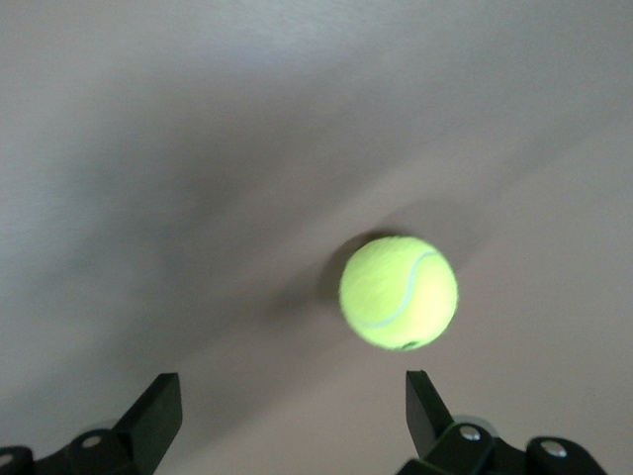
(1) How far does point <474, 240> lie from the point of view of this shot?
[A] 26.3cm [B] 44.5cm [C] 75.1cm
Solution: A
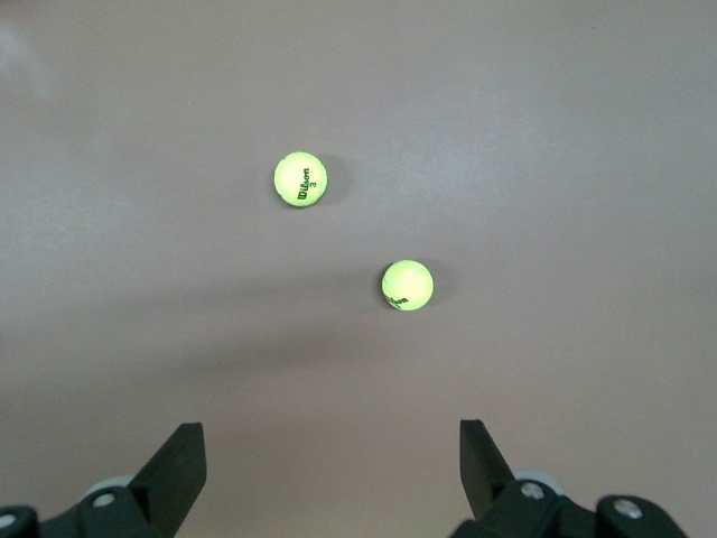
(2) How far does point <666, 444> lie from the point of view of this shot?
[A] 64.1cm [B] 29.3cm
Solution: A
